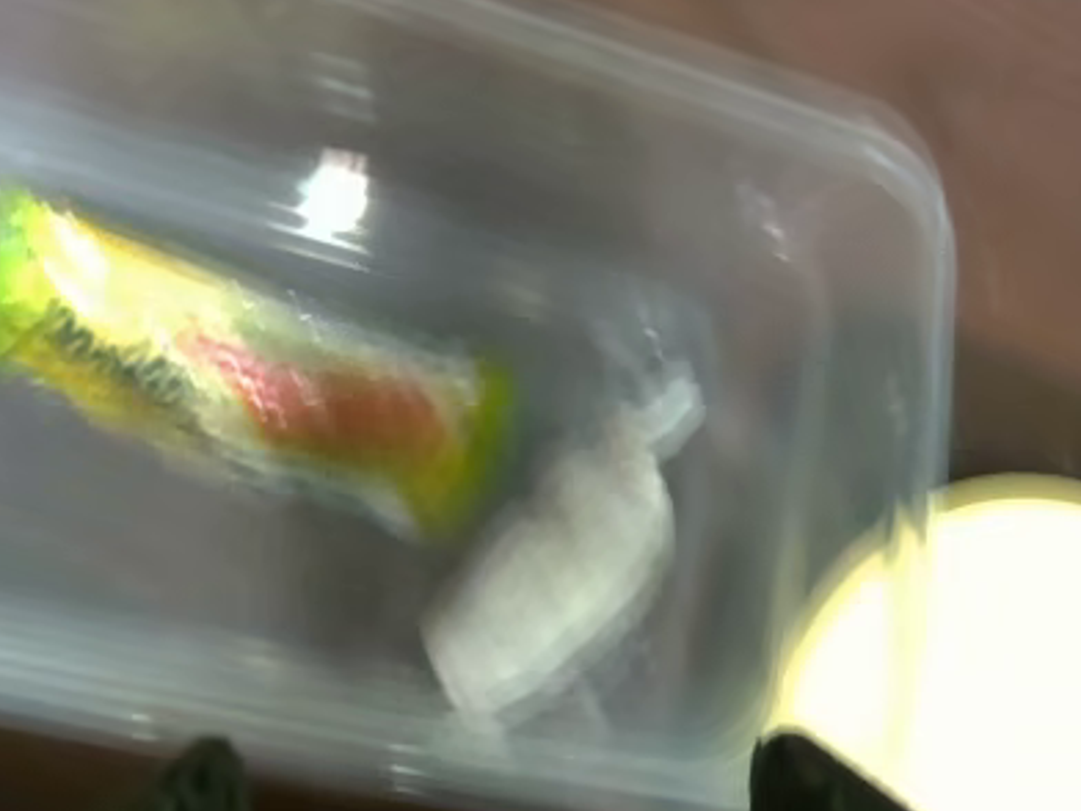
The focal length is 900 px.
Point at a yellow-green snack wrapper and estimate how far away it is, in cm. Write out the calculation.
Position in the image: (274, 393)
Edges: (195, 463), (259, 287)
Size in pixels = sqrt((259 - 195)^2 + (463 - 287)^2) = 187 px
Real size: about 5.2 cm
Distance = focal length * real size / size in pixels = 900 * 5.2 / 187 = 25.0 cm
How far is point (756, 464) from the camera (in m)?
0.27
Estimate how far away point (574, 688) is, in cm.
24.0
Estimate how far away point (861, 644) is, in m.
0.25
